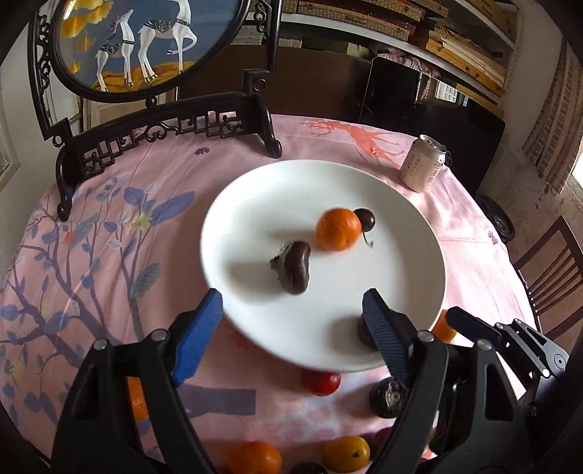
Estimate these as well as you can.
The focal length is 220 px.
Q1. Estimate depth: the dark brown round fruit at 387,397. Use mm.
A1. About 131 mm.

Q2. I'm about to grab the tangerine at 339,228. How wide is it (mm)?
A2. About 46 mm.

